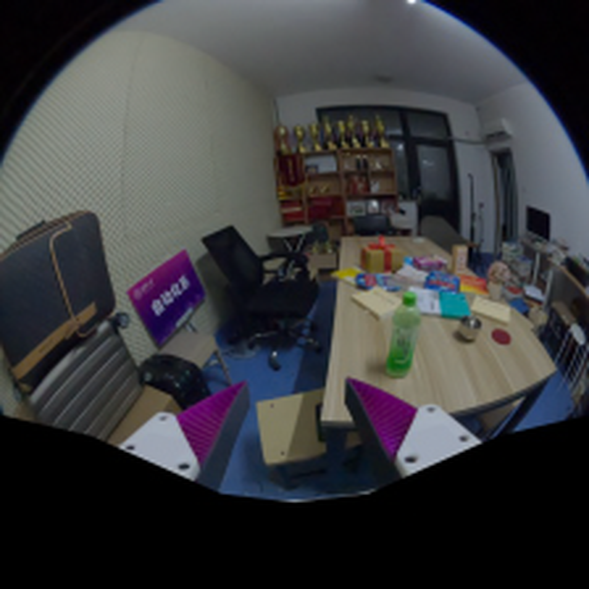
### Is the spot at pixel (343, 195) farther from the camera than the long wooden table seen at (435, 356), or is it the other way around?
The spot at pixel (343, 195).

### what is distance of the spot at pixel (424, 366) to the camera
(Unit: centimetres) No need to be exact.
51 centimetres.

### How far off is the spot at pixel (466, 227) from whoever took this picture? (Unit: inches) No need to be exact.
103 inches.

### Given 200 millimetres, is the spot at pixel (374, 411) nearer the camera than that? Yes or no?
Yes.

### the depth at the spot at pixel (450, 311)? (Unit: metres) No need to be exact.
0.68 metres.

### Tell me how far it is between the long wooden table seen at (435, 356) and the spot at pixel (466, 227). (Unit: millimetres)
3225 millimetres.

